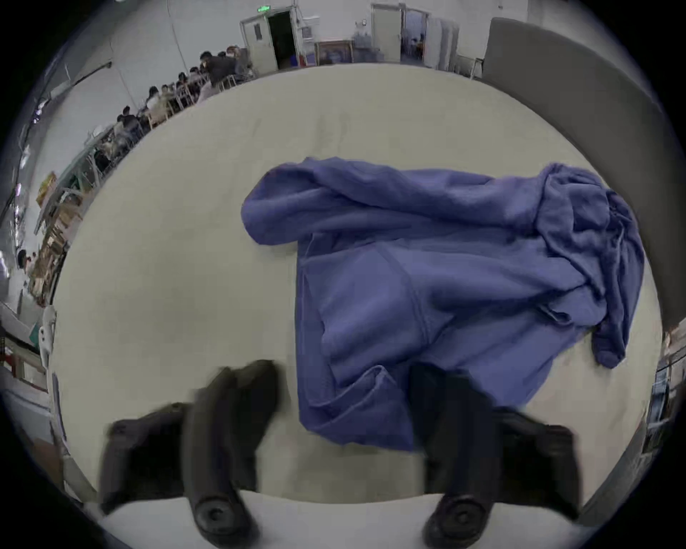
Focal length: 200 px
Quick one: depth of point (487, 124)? 227 mm
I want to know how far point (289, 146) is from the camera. 190 mm
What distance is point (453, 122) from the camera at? 217 mm
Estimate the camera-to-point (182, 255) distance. 135 mm
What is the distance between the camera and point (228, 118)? 289 mm
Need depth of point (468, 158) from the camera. 169 mm
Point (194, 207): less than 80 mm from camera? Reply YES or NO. NO
